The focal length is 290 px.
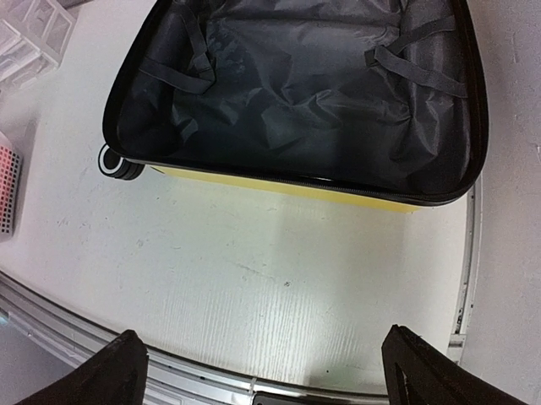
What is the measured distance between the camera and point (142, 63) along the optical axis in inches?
12.90

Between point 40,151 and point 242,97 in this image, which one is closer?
point 242,97

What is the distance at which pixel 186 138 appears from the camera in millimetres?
394

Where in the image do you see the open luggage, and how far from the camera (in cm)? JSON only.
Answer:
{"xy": [296, 94], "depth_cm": 35.3}

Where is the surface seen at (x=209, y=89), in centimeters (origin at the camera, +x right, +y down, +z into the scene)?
(-7.7, -15.9, 38.1)

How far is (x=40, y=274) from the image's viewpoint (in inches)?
16.25

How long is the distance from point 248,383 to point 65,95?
62.0 centimetres

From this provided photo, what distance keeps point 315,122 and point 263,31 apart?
177mm

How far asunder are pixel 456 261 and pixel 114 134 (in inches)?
17.54

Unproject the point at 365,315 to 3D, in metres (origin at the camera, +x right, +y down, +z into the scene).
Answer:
(0.122, 0.135, 0.321)

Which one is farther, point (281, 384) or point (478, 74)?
point (281, 384)

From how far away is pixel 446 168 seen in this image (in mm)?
257

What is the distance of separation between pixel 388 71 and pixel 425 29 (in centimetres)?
8.0

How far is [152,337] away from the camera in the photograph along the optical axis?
35.9 cm

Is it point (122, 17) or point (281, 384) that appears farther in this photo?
point (122, 17)

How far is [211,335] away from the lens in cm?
34.7

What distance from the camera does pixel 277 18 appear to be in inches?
15.60

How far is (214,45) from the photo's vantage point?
0.399 metres
